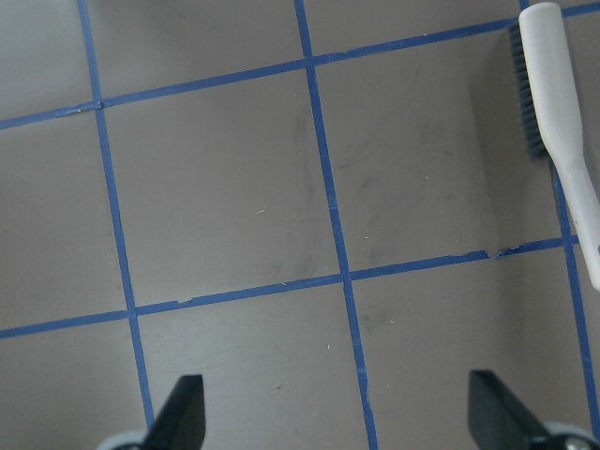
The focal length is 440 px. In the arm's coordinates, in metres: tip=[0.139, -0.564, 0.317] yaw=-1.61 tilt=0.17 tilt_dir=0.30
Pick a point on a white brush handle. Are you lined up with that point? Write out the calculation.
White brush handle: pixel (579, 192)
Spot straight below the gripper: (333, 294)
Error right in the image ≈ 0.229 m
Error up in the image ≈ 0.097 m
Image right, in the arm's axes = (cos(yaw), sin(yaw)) = (cos(-1.61), sin(-1.61)) = (-0.039, -0.999)
Image up, in the arm's axes = (-sin(yaw), cos(yaw)) = (0.999, -0.039)
Move = error right * image right + error up * image up = 0.229 * (-0.039, -0.999) + 0.097 * (0.999, -0.039) = (0.088, -0.233) m
New position = tip + move = (0.139, -0.564) + (0.088, -0.233) = (0.227, -0.797) m
Length of the move = sqrt(0.088^2 + (-0.233)^2) = 0.249 m
Lined up (within 0.02 m)? 0.249 >= 0.02, so no
